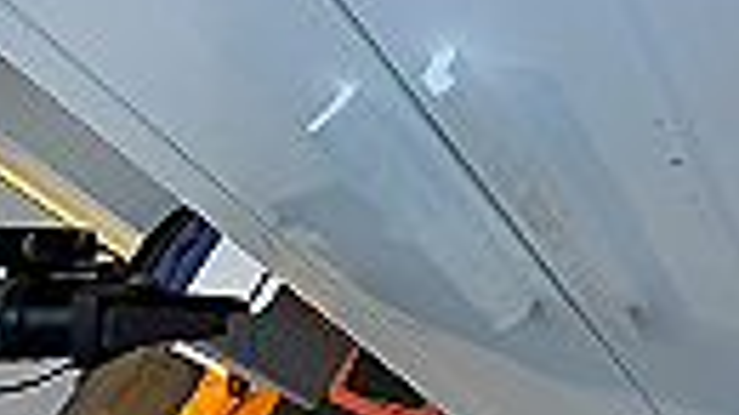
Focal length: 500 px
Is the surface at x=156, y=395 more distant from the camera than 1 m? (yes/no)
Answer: Yes.
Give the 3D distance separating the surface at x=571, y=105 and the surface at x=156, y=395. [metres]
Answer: About 2.50 m apart.
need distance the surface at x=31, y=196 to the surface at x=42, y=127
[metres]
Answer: It comes to 0.45 m.
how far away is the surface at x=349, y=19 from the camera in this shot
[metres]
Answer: Its depth is about 0.23 m.
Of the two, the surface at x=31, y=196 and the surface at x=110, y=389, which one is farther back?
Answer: The surface at x=110, y=389, it's more distant.
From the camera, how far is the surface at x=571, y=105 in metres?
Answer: I'd say 0.20 m.
